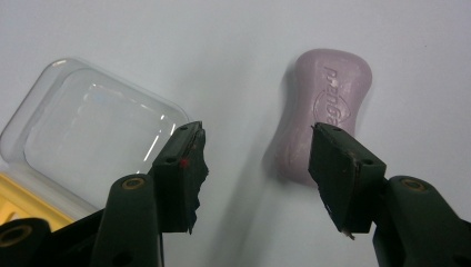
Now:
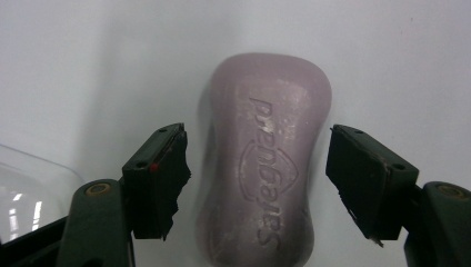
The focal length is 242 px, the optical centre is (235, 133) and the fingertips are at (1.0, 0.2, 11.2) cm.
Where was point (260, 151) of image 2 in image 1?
[328, 96]
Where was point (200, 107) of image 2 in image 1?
[282, 82]
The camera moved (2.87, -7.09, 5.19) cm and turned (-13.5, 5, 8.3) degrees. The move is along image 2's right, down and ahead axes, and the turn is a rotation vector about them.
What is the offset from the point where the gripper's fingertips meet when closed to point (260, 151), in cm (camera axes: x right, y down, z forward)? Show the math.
Match in image 1: (328, 96)
Lens distortion: small
Without the rotation = (328, 96) rotated by (13.5, -5, -8.3) degrees = (300, 24)
Disparity in y = 24 - 151 = -127 px
Pixels from centre = 24 - 133 = -109 px
Depth = (focal length * move down - pixels from centre * move ahead) / disparity = (242 * (-7.09) - (-109) * 5.19) / (-127) = (-1715.78 - (-565.71)) / (-127) = -1150.07 / (-127) = 9.1 cm
Right of the camera = (x - centre x) * depth / focal length = (260 - 235) * 9.1 / 242 = 0.9 cm
Down from the camera = (y - centre y) * depth / focal length = (151 - 133) * 9.1 / 242 = 0.7 cm
From the fingertips = (right, down, depth) - fingertips = (0.9, 0.7, 9.1) - (1.0, 0.2, 11.2) = (-0.1, 0.5, -2.1) cm
If I closed now, would that point be between the fingertips? yes
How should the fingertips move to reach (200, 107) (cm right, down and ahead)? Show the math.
Match in image 1: (282, 82)
Lens distortion: small
Without the rotation = (282, 82) rotated by (13.5, -5, -8.3) degrees = (251, 14)
Disparity in y = 14 - 107 = -93 px
Pixels from centre = 14 - 133 = -119 px
Depth = (focal length * move down - pixels from centre * move ahead) / disparity = (242 * (-7.09) - (-119) * 5.19) / (-93) = (-1715.78 - (-617.61)) / (-93) = -1098.17 / (-93) = 11.8 cm
Right of the camera = (x - centre x) * depth / focal length = (200 - 235) * 11.8 / 242 = -1.7 cm
Down from the camera = (y - centre y) * depth / focal length = (107 - 133) * 11.8 / 242 = -1.3 cm
From the fingertips = (right, down, depth) - fingertips = (-1.7, -1.3, 11.8) - (1.0, 0.2, 11.2) = (-2.7, -1.5, 0.6) cm
If I closed now, would that point be between the fingertips? maybe
